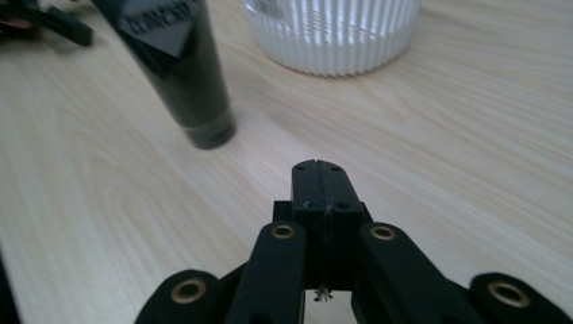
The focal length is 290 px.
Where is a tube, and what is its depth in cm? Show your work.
Pixel: (177, 74)
Endpoints: (148, 78), (212, 34)
Apparent span = sqrt((212 - 148)^2 + (78 - 34)^2) = 78 px
Physical span ≈ 4.3 cm
Distance = focal length * physical span / apparent span = 290 * 4.3 / 78 = 16.0 cm
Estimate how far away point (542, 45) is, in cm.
23.2
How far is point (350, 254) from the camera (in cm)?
7.7
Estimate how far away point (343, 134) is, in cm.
20.0
